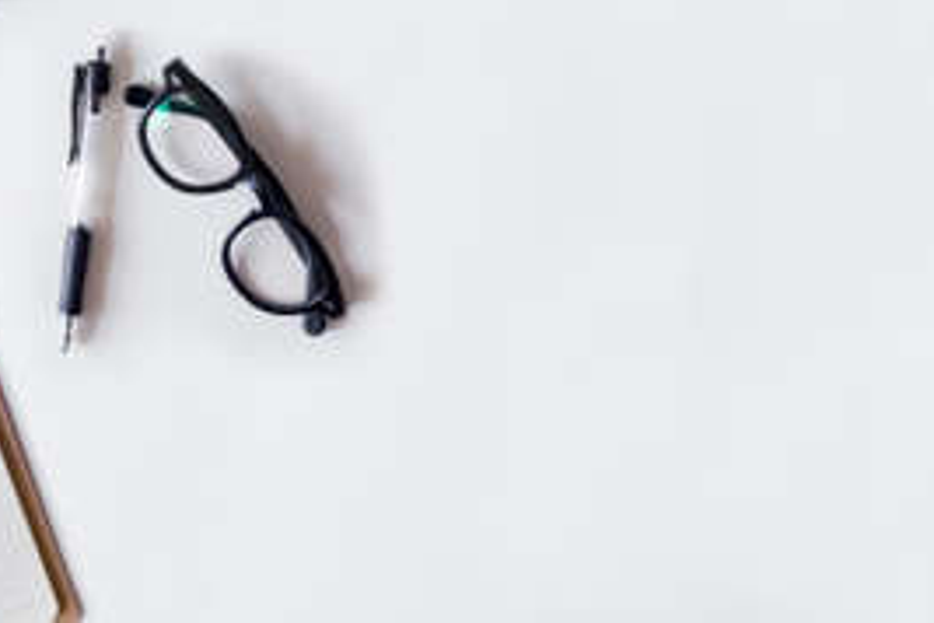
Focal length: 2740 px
- bigger in real life the white pen at (85, 183) or the eyeglass lens at (190, 145): The white pen
